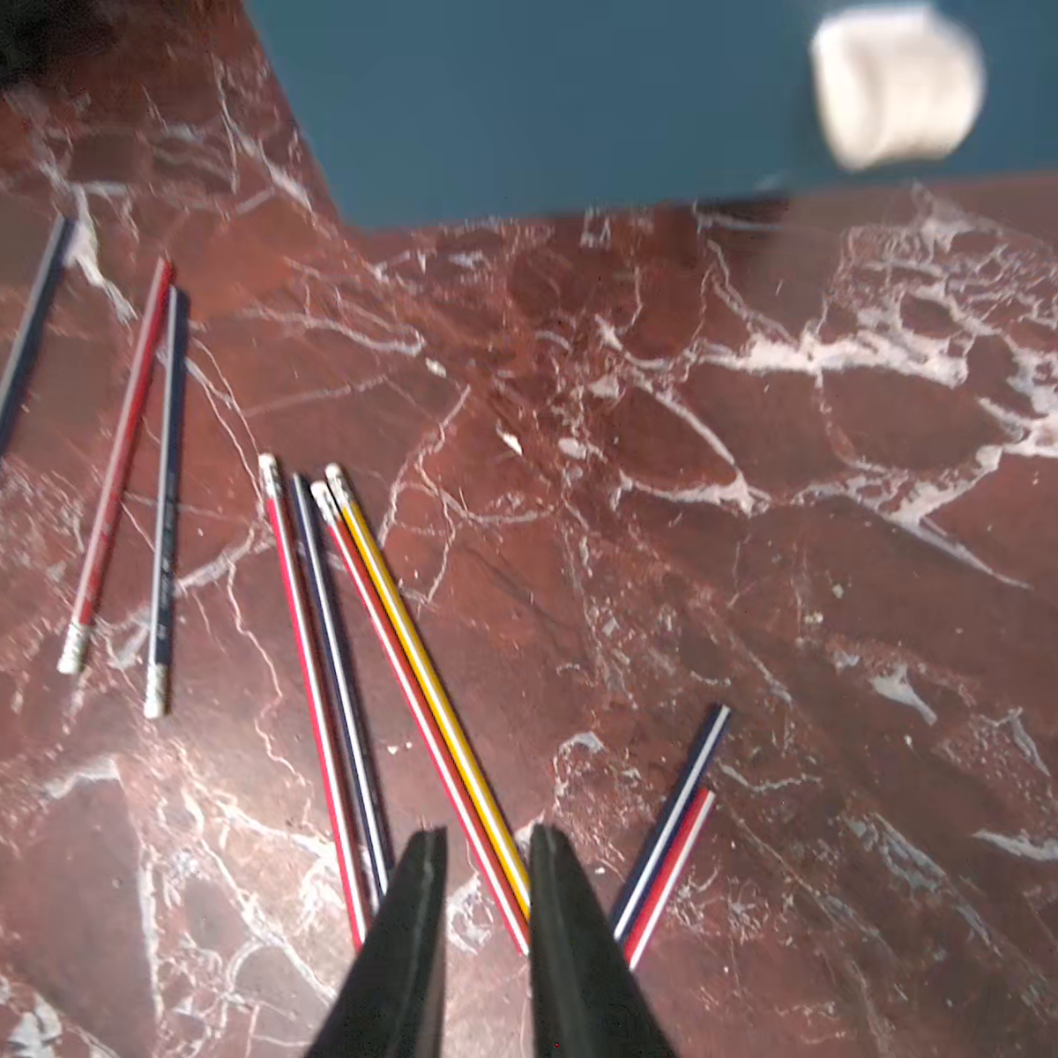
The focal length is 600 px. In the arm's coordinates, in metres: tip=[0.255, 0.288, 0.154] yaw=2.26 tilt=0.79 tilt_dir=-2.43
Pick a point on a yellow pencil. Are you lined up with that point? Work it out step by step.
Yellow pencil: pixel (433, 695)
Where the gripper would land if it went straight down: (498, 788)
Offset right in the picture ≈ -0.025 m
Offset up in the picture ≈ 0.032 m
Picture right, in the arm's axes = (cos(yaw), sin(yaw)) = (cos(2.26), sin(2.26)) = (-0.636, 0.772)
Picture up, in the arm's axes = (-sin(yaw), cos(yaw)) = (-0.772, -0.636)
Move = offset right × picture right + offset up × picture up = -0.025 × (-0.636, 0.772) + 0.032 × (-0.772, -0.636) = (-0.009, -0.040) m
Target = tip + move = (0.255, 0.288) + (-0.009, -0.040) = (0.246, 0.248) m
Length of the move = √((-0.009)² + (-0.040)²) = 0.041 m
Lined up (within 0.02 m)? 0.041 ≥ 0.02, so no
